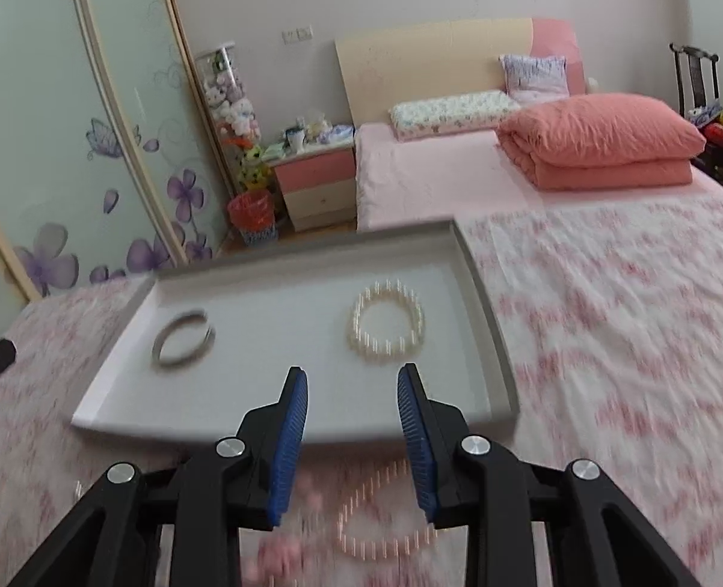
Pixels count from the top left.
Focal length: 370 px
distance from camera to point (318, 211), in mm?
That's 2024 mm.
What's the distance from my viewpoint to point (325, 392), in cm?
Somewhere near 24 cm.
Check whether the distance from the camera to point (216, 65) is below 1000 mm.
no
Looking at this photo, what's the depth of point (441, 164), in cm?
Looks like 133 cm.
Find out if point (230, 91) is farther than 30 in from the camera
yes
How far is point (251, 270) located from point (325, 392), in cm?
It's about 17 cm.
